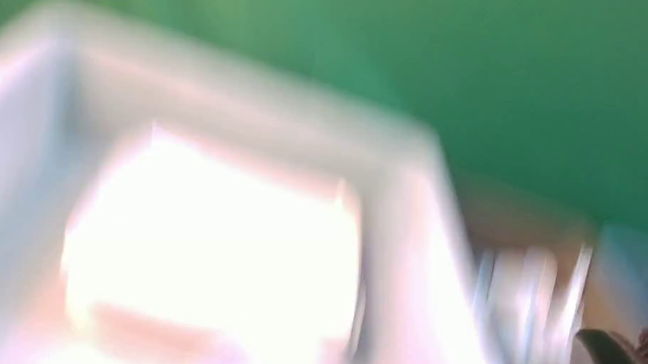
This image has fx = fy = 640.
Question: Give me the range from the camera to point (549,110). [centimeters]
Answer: 68.2 centimeters

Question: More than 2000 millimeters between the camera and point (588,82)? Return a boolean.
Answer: False

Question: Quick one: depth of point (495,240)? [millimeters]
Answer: 716 millimeters

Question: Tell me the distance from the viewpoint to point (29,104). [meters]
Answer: 0.563 meters

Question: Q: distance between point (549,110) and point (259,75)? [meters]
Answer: 0.311 meters

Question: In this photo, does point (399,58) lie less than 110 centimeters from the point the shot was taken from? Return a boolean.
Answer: True

